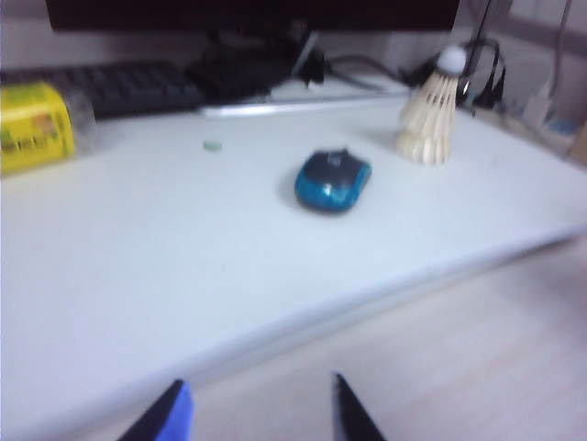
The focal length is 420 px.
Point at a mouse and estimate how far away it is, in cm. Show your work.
Pixel: (331, 179)
Endpoints: (303, 165), (358, 195)
Apparent size = sqrt((358 - 303)^2 + (195 - 165)^2) = 63 px
Actual size ≈ 5.1 cm
Distance = focal length * actual size / apparent size = 420 * 5.1 / 63 = 34.0 cm
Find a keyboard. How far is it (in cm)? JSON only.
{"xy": [123, 89], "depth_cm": 44.2}
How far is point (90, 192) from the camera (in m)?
0.33
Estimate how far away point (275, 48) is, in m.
0.61
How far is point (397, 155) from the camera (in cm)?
45.4
